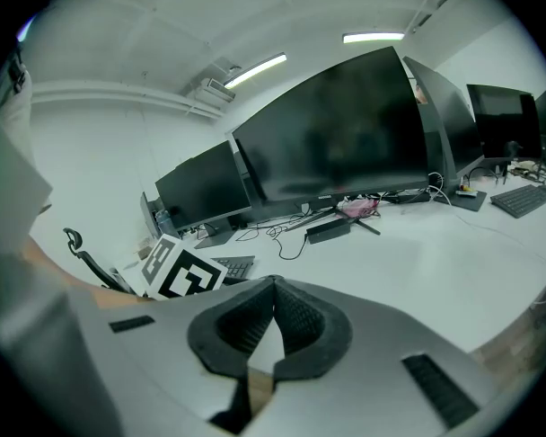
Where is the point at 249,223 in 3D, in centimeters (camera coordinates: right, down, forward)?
(-13.5, 2.8, 76.4)

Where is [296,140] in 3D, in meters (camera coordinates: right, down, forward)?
(0.075, -0.245, 0.388)

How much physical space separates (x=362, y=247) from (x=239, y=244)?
1.494 ft

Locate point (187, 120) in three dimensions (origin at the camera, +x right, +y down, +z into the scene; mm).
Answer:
(-1857, -2088, 2234)

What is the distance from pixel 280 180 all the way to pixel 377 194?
15.78 inches

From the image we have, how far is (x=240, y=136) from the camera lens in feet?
1.645

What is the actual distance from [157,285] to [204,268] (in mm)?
50

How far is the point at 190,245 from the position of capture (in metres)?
0.759

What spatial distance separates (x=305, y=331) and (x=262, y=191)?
1.863ft

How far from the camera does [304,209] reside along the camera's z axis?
0.619 metres

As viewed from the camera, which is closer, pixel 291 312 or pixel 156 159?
pixel 291 312

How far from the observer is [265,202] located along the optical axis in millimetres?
627

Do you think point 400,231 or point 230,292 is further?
point 400,231

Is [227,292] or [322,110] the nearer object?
[227,292]

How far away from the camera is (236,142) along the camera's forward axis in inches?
20.85

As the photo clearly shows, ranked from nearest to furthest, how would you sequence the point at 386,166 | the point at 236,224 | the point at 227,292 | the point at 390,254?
the point at 227,292 → the point at 390,254 → the point at 386,166 → the point at 236,224

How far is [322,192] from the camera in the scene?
0.434 meters

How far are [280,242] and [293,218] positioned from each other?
20.3cm

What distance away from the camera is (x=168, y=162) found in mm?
1872

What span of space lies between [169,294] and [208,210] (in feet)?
1.956

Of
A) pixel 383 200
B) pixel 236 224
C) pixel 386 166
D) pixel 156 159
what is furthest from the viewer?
pixel 156 159

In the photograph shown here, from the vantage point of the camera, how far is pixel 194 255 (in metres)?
0.130

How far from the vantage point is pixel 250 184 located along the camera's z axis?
2.175 ft
